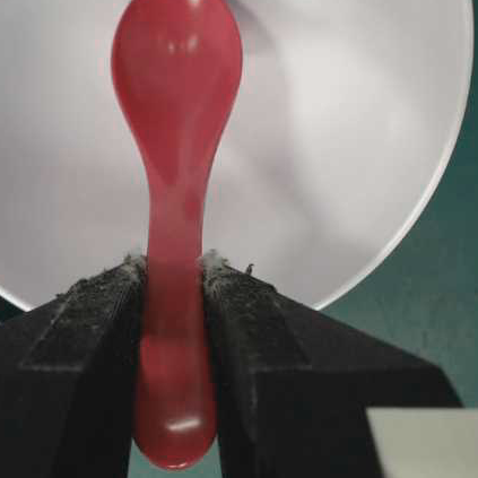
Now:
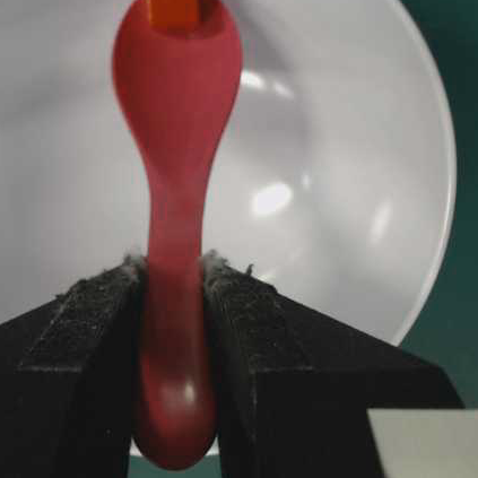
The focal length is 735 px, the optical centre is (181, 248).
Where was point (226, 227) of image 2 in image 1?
hidden
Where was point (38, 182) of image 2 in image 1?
[22, 45]
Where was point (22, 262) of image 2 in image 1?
[3, 134]
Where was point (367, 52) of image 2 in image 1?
out of view
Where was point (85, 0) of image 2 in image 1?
out of view
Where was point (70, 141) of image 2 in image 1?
[58, 0]
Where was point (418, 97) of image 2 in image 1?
[442, 6]
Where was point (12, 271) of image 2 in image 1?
out of view
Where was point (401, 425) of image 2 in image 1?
on the gripper
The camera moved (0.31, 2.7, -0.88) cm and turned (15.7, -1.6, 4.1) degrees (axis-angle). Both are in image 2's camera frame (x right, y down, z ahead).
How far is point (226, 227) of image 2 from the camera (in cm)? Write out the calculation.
In image 1: hidden, so can't triangulate
Estimated depth ≈ 25.5 cm
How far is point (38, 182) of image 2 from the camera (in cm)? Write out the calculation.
In image 1: (22, 45)
Lens distortion: small
With the camera's turn undone = (22, 45) rotated by (-15.7, 1.6, -4.1) degrees = (42, 262)
Parallax in y = 262 − 182 = 80 px
Pixels from centre = 262 − 248 = 14 px
Depth = (focal length × move down − pixels from centre × move ahead) / parallax = (735 × 2.7 − 14 × (-0.88)) / 80 = (1984.5 − (-12.32)) / 80 = 1996.82 / 80 = 25.0 cm
